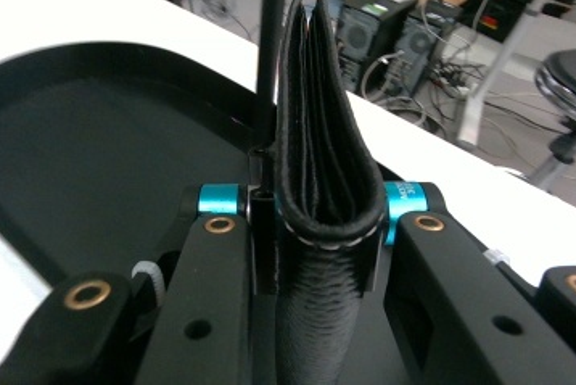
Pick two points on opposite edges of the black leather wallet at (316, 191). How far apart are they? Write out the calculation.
Physical size ~ 2.3 cm
Edge pixels: (275, 191), (383, 191)
Size in pixels = 383 - 275 = 108 px
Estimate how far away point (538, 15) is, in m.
1.21
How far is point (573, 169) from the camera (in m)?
1.33
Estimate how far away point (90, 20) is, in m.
0.32
